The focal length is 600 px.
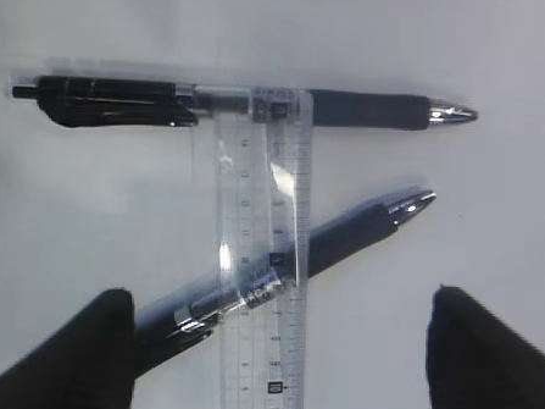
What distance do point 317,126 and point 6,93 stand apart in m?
0.102

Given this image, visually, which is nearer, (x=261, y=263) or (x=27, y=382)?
(x=27, y=382)

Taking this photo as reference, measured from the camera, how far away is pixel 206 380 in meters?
0.222

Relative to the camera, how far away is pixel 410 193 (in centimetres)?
20.4

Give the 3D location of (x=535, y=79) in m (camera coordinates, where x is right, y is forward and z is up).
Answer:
(0.086, 0.195, 0.040)

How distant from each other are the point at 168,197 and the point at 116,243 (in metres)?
0.025

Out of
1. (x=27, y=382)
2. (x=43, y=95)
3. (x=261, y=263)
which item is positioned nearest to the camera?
(x=27, y=382)

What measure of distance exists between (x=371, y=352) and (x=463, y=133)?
0.084 m

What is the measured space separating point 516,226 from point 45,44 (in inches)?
6.60

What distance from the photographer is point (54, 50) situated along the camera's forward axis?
0.626 ft

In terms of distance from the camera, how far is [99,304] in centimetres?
11.0

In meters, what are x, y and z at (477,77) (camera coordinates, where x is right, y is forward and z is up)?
(0.067, 0.194, 0.041)

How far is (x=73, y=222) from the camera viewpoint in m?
0.206

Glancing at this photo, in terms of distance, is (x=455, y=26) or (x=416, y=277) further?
(x=416, y=277)

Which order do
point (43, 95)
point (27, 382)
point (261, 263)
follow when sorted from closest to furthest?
point (27, 382)
point (43, 95)
point (261, 263)

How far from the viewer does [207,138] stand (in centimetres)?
19.9

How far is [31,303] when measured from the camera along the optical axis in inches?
8.41

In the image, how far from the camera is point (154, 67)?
0.192 m

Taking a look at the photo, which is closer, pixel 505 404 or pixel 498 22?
pixel 505 404

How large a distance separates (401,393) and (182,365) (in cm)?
8.1

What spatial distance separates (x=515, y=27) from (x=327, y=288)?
0.106 metres

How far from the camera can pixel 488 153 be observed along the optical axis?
0.201 meters

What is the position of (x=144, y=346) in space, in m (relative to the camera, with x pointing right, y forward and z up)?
(-0.045, 0.212, -0.049)
